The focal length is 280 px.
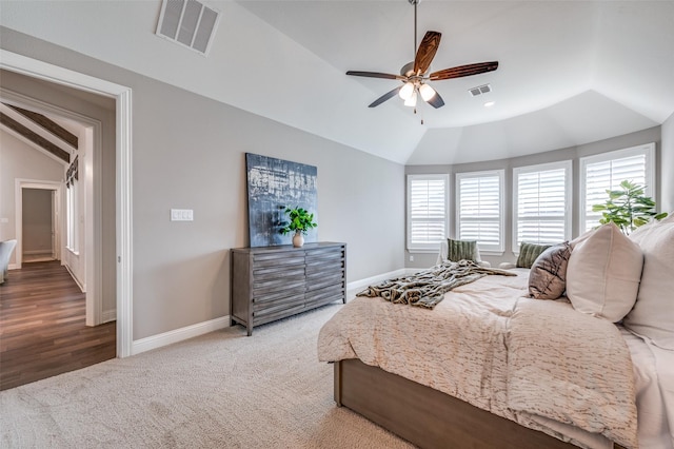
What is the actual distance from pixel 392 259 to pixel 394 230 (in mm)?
658

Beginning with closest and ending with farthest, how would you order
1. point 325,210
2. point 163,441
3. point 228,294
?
point 163,441, point 228,294, point 325,210

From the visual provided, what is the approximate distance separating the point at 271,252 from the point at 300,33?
2.32 meters

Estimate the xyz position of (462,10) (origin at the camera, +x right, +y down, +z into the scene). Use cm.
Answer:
(112, -190, 247)

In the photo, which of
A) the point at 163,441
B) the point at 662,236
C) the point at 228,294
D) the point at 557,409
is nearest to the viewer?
the point at 557,409

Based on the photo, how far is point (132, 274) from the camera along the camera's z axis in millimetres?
2590

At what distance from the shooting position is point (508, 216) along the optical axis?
227 inches

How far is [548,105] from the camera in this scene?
14.8 feet

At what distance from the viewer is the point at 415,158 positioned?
6297mm

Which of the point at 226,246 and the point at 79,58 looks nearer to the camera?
the point at 79,58

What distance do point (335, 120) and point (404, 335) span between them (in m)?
3.57

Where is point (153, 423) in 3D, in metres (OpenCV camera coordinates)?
(-1.14, 1.23, 1.72)

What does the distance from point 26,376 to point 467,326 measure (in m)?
3.30

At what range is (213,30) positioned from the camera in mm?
2596

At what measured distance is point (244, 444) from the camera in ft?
5.14

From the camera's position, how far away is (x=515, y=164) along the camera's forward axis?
5.67 m

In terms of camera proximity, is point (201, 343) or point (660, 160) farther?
point (660, 160)

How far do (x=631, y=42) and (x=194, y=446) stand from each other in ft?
15.4

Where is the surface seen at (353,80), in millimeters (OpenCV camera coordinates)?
(222, -1952, 3785)

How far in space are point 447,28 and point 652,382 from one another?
3.01 meters

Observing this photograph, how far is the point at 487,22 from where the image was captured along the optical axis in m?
2.63

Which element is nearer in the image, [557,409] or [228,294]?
[557,409]

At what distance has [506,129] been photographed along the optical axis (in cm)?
524
